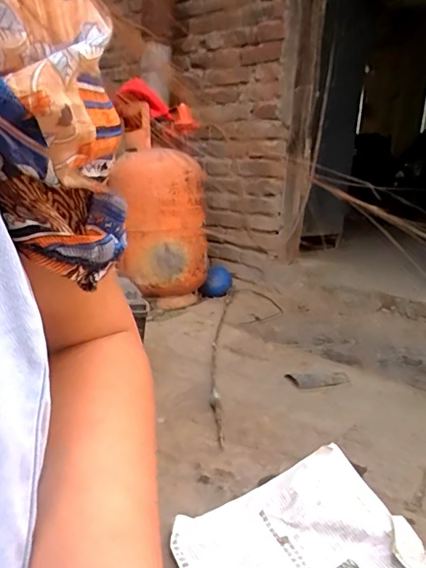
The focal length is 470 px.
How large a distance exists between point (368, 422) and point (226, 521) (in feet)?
1.336

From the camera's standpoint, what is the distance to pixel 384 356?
123.5 cm

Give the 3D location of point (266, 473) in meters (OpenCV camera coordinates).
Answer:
(0.082, 0.292, 0.715)

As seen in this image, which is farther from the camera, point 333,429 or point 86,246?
point 333,429

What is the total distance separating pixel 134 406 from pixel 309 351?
3.400ft

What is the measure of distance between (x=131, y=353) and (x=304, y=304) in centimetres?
134.2

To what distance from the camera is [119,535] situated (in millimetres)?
193

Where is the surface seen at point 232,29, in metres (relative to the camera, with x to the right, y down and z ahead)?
(0.073, -0.957, 1.749)

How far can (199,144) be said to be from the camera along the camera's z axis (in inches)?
73.22

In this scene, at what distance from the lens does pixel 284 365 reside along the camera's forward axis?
113.4cm

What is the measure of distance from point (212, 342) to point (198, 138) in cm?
96.5

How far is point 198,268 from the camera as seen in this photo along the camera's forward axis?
1.524 m

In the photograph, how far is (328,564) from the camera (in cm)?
54.7

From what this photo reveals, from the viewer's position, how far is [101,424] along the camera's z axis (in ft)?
0.823

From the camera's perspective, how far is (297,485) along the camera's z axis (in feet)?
2.048

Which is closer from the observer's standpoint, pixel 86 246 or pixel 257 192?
pixel 86 246

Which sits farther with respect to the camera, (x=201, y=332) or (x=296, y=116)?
(x=296, y=116)

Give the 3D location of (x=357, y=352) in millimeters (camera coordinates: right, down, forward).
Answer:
(378, 179, 1217)

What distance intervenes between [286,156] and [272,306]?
0.571 m

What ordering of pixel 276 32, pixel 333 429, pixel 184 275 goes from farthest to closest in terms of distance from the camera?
pixel 276 32, pixel 184 275, pixel 333 429

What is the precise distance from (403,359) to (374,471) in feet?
1.738

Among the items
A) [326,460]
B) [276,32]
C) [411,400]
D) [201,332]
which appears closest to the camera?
[326,460]

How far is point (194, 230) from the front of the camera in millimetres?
1489
